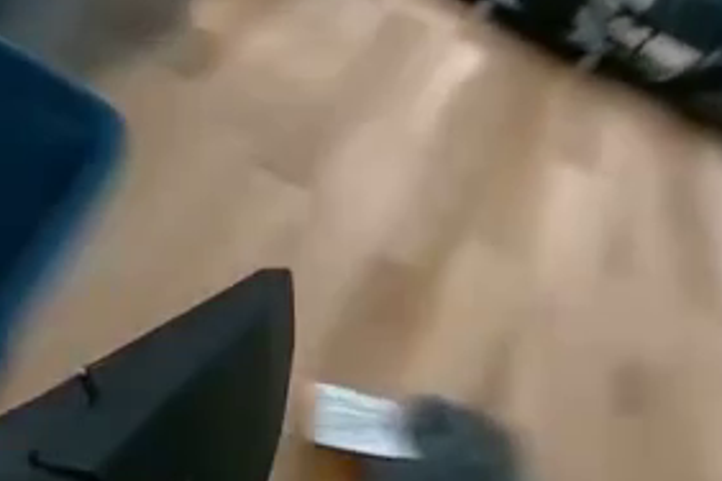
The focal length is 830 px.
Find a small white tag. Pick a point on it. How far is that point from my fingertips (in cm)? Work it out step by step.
Where the fingertips would meet: at (520, 325), depth ≈ 11.0 cm
Small white tag: at (354, 418), depth ≈ 33.3 cm
Ahead = object depth − fingertip depth = 33.3 − 11.0 = 22.3 cm
Right of the fingertips ≈ -4.6 cm
Down from the fingertips ≈ 7.6 cm
Straight-line distance = √(ahead² + right² + down²) = √(22.3² + (-4.6)² + 7.6²) = 24.0 cm
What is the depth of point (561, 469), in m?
0.37
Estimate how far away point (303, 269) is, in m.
0.40
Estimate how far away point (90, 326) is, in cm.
32.3
